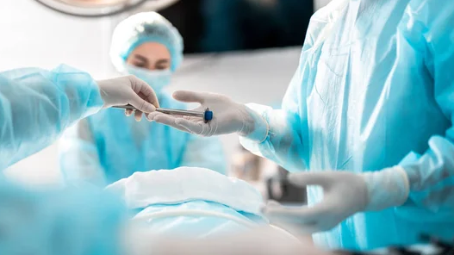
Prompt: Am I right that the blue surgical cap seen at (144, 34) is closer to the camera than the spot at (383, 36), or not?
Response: no

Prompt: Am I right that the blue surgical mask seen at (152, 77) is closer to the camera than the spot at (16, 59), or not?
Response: yes

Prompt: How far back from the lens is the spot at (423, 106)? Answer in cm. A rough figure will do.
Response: approximately 176 centimetres

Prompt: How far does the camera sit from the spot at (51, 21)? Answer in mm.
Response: approximately 3568 millimetres

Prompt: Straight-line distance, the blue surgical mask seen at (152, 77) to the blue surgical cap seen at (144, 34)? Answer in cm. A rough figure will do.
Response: approximately 15 centimetres

